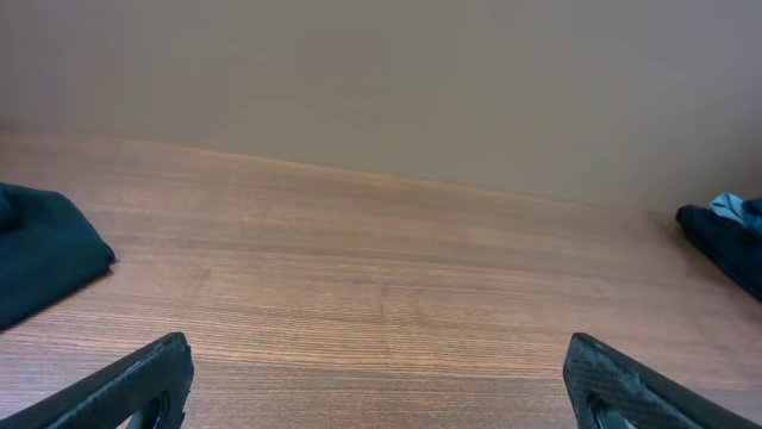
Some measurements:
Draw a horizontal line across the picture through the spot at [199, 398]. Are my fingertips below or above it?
above

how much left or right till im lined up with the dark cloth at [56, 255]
left: 27 cm

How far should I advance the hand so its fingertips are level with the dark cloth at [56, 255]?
20 cm

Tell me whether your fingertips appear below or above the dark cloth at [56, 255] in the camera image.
below

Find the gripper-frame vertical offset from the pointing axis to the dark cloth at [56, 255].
down: 10 cm

